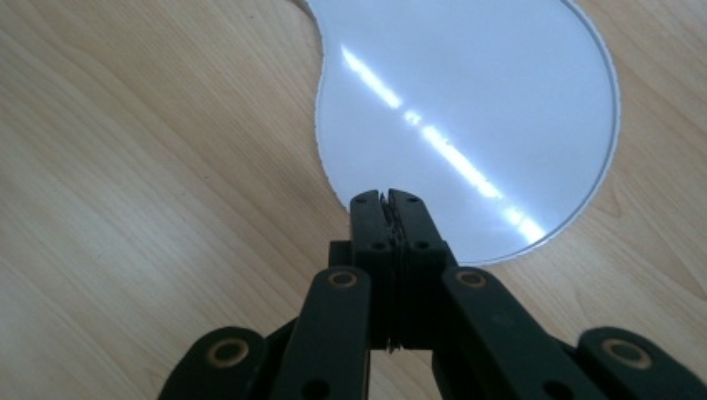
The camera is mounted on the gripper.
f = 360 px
sensor-to-point (x=284, y=95) distance = 22.1 cm
point (x=642, y=227) depth from viewpoint = 21.5 cm
sensor-to-point (x=687, y=27) distance = 20.7 cm
camera depth of point (x=501, y=159) = 20.8 cm
dist point (x=642, y=227) to point (x=69, y=157) = 35.9 cm
